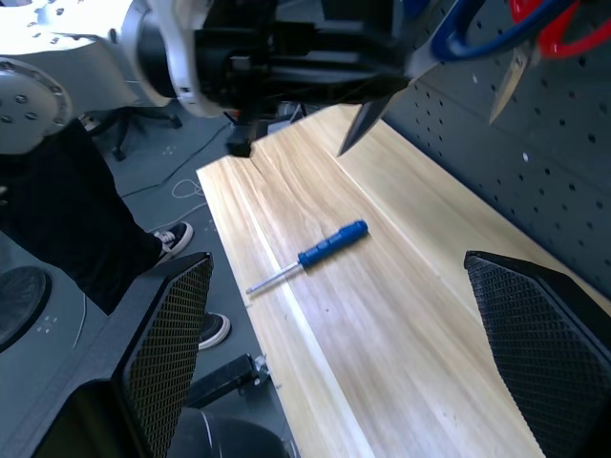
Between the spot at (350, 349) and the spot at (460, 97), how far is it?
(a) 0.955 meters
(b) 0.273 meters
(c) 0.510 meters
b
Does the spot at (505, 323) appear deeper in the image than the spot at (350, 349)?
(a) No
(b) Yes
a
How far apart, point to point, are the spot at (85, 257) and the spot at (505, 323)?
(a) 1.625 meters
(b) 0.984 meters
b
